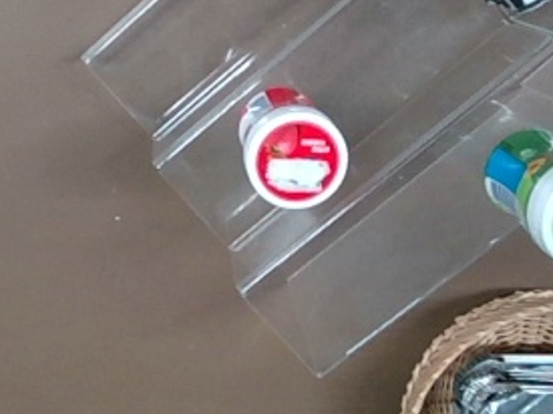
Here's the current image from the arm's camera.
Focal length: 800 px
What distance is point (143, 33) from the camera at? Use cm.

54.2 cm

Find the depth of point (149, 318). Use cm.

61.5 cm

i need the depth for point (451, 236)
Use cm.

54.4 cm

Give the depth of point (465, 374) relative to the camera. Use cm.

62.0 cm

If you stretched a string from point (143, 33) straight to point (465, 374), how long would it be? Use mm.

346 mm

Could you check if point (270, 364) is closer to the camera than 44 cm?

nope

